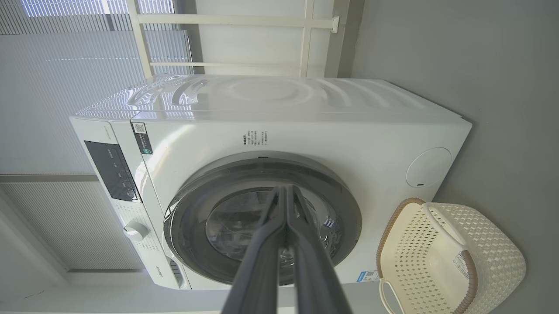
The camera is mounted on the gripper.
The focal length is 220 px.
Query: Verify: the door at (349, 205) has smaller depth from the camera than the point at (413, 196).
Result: Yep
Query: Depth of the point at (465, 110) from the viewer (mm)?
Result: Maybe 440 mm.
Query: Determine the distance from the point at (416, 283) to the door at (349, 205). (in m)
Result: About 0.296 m.
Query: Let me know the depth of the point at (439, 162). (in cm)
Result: That's 45.0 cm.
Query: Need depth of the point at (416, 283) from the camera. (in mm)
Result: That's 508 mm.
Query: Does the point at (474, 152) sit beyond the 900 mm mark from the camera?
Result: Nope
